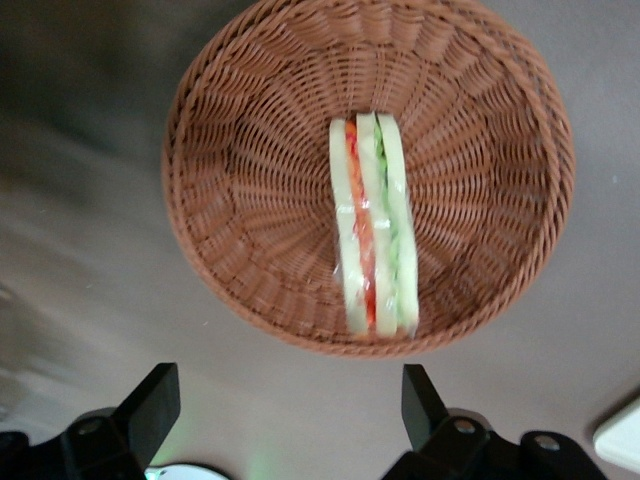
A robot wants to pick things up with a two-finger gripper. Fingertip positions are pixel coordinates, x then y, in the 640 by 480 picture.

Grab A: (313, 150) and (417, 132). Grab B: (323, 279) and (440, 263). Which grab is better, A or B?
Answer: B

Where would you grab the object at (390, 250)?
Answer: [[325, 259], [435, 244]]

